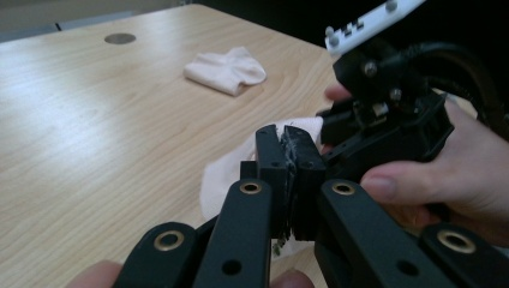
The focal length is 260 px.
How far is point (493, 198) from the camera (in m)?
0.129
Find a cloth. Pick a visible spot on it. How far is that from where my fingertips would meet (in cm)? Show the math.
Where the fingertips would meet: at (276, 161), depth ≈ 11.4 cm
Cloth: at (227, 71), depth ≈ 35.0 cm
Ahead = object depth - fingertip depth = 35.0 - 11.4 = 23.6 cm
Right of the fingertips ≈ -4.6 cm
Down from the fingertips ≈ -10.5 cm
Total distance = √(ahead² + right² + down²) = √(23.6² + (-4.6)² + (-10.5)²) = 26.2 cm
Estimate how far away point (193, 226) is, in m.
0.196
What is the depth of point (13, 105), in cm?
28.0
